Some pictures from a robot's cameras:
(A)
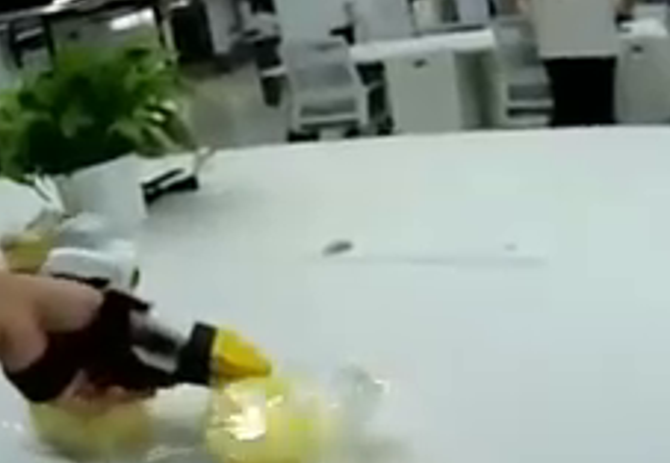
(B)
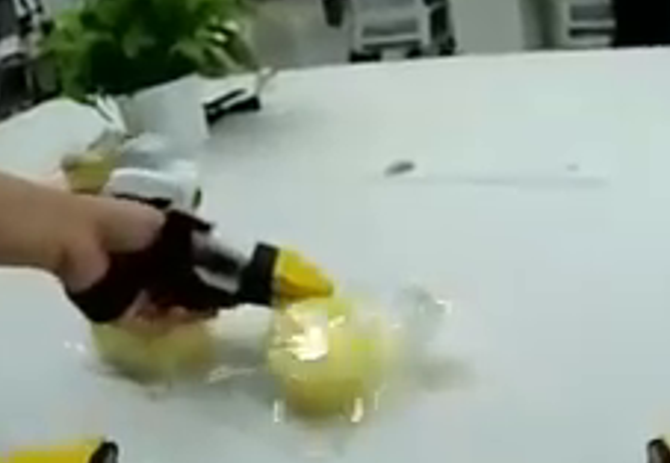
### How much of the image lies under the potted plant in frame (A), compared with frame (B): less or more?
less

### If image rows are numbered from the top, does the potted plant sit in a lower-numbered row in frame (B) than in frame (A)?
yes

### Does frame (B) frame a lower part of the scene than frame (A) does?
yes

